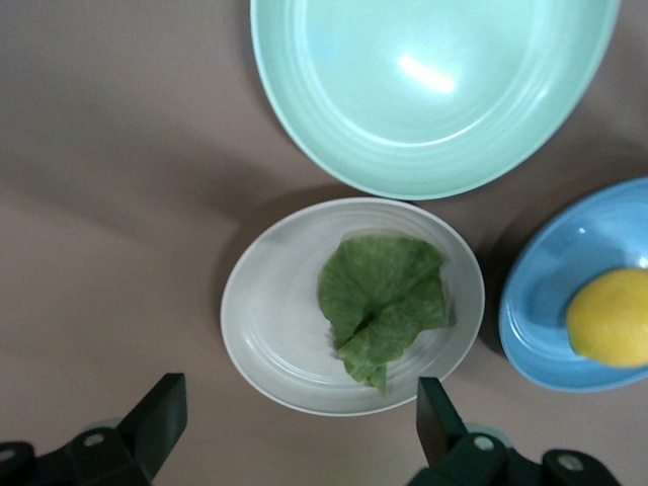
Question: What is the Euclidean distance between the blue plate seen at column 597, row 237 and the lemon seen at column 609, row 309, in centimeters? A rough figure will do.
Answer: 6cm

